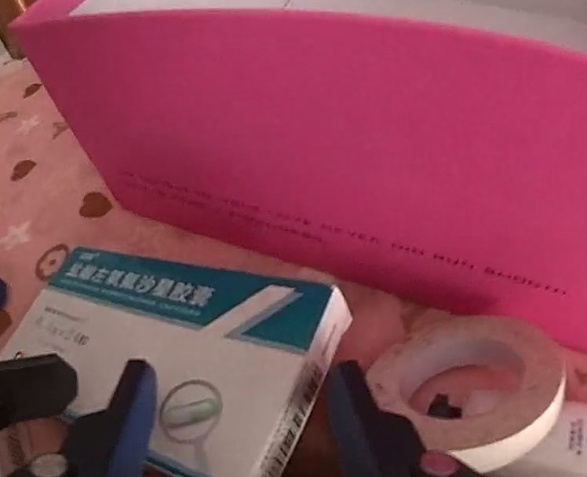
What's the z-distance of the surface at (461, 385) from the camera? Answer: About 14.3 cm.
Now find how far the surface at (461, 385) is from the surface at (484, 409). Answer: Around 2.6 cm, point to point.
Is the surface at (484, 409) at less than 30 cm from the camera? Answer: Yes
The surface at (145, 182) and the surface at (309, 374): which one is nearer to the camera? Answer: The surface at (309, 374), I think.
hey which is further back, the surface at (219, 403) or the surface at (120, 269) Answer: That would be the surface at (120, 269).
